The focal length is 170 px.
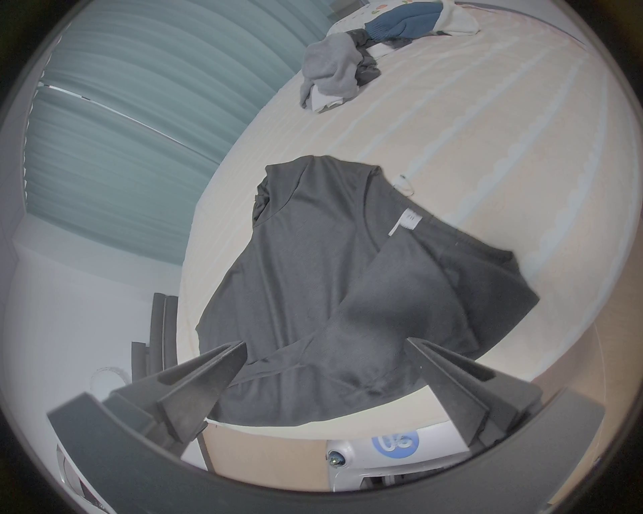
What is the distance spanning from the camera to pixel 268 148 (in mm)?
481

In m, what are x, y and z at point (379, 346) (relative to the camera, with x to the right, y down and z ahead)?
(0.050, 0.076, 0.134)

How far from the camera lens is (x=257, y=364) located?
233mm

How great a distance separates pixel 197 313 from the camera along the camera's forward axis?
0.501m

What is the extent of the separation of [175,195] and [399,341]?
2094mm

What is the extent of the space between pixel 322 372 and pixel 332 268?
112 millimetres

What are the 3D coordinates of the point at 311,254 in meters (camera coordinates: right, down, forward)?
(-0.013, -0.004, 0.227)

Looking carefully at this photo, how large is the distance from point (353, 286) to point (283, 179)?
0.258 meters

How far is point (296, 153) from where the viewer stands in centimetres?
34.1

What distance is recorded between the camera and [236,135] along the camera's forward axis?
1167 mm

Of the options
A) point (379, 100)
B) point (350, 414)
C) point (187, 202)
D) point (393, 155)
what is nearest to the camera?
point (350, 414)

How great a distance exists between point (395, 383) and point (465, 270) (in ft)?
0.356

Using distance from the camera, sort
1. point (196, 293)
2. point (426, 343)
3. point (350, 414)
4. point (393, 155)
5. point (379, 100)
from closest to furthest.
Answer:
point (426, 343), point (350, 414), point (393, 155), point (379, 100), point (196, 293)

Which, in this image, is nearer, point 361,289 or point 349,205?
point 361,289

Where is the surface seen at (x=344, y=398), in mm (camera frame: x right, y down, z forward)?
(23, 140, 142)

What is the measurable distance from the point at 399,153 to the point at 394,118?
0.079 meters

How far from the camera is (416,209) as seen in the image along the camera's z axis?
0.519 feet

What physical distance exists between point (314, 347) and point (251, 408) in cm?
19.2

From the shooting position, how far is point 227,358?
0.068 m

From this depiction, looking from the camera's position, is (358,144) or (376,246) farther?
(358,144)

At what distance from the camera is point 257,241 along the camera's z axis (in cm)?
31.2

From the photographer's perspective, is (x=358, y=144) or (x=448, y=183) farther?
(x=358, y=144)

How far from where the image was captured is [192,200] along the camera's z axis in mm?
1487
